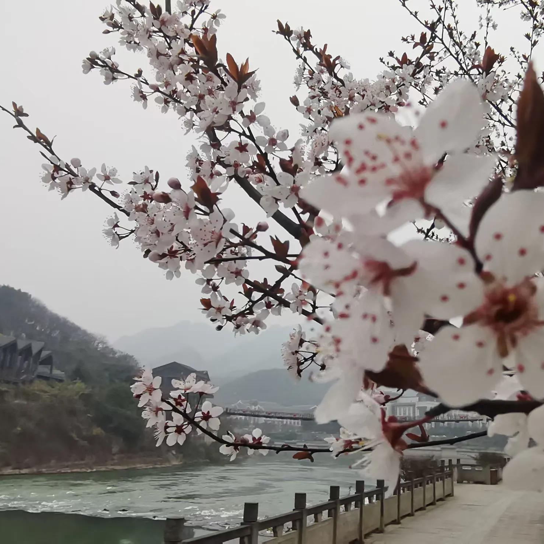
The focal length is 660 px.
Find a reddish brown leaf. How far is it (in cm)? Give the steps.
Position in the image: (533, 133)
Edge pixels: (532, 187), (534, 69)
Size in pixels = √((534 - 532)² + (187 - 69)²) = 118 px
Real size ≈ 1.4 cm
Depth = focal length × real size / size in pixels = 660 × 1.4 / 118 = 7.8 cm
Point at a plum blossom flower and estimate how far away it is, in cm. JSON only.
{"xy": [528, 314], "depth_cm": 7.7}
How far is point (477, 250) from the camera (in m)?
0.07
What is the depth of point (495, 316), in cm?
7.7
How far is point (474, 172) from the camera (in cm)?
7.8
